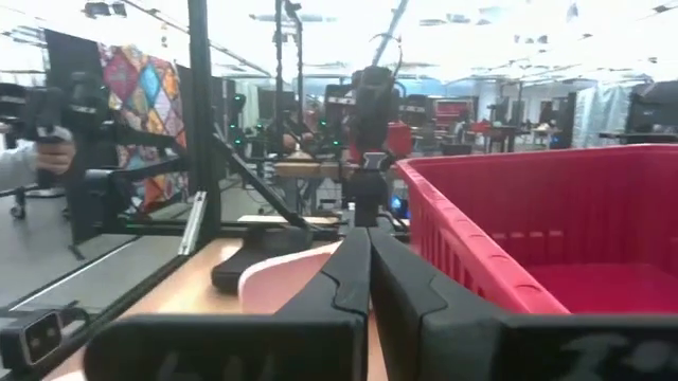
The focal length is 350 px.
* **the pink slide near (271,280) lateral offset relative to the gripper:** 10.2 cm to the left
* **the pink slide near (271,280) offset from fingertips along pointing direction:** 29.5 cm
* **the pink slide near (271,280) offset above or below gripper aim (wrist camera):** 22.4 cm down
